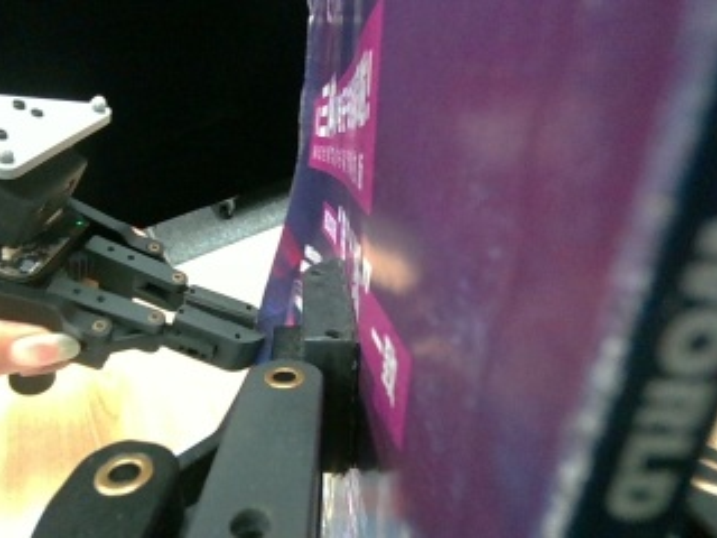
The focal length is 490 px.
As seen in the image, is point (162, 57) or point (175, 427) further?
point (162, 57)

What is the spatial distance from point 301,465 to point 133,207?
1.38m

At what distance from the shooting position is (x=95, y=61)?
105.0 centimetres

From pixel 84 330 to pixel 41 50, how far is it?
1093 millimetres

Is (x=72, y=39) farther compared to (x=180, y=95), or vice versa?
(x=180, y=95)

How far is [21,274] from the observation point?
181 mm

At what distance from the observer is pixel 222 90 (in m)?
1.27

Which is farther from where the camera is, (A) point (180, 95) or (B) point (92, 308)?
(A) point (180, 95)

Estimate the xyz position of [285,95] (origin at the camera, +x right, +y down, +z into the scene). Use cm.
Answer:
(-21.0, -49.7, 137.7)

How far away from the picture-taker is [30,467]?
27.1 cm

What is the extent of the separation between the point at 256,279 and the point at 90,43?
3.137ft

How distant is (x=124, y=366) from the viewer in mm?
332

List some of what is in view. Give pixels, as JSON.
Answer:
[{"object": "purple cover", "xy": [516, 225]}]

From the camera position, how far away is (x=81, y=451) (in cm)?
27.8

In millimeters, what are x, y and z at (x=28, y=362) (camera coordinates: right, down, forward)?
(-129, 36, 179)

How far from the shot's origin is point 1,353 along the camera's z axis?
176mm

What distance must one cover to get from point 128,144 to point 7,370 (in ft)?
3.83

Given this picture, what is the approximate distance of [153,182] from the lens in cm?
129.1
